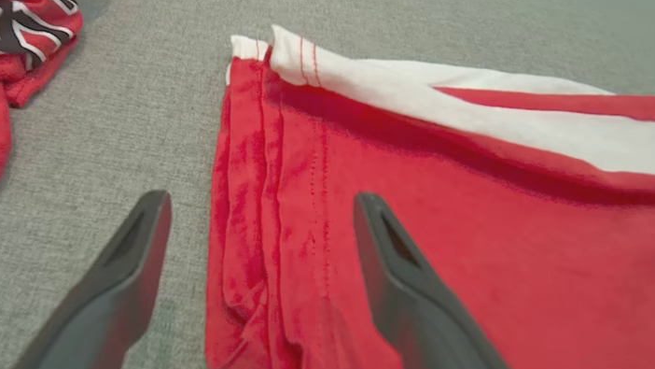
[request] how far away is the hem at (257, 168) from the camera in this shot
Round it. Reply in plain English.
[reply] About 16 centimetres from the camera.
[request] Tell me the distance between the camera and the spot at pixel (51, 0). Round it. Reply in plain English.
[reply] It's about 15 centimetres away.
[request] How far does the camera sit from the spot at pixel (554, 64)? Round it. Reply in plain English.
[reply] I'd estimate 27 centimetres.
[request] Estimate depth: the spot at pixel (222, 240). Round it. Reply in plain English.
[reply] Maybe 14 centimetres.
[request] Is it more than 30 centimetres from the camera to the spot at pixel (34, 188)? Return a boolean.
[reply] false
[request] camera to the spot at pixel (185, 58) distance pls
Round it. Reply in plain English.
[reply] The depth is 19 centimetres.
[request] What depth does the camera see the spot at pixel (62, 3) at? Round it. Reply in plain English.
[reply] 16 centimetres or so.
